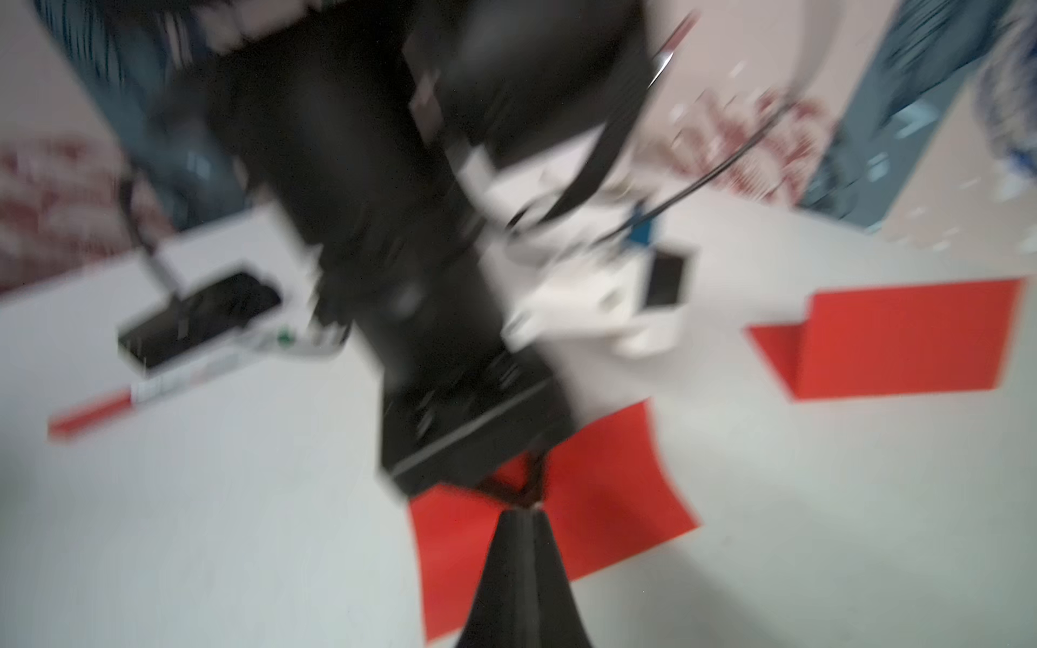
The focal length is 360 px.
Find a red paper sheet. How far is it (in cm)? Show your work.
Position in the image: (916, 338)
Edge pixels: (884, 288), (890, 394)
Size in the image = √((890 − 884)² + (394 − 288)²) = 106 px
Physical size ≈ 7.4 cm
Distance from the camera = focal length × physical size ÷ size in the image = 360 × 7.4 ÷ 106 = 25.1 cm
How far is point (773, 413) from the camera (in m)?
0.246
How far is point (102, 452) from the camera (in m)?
0.233
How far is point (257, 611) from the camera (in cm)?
17.4
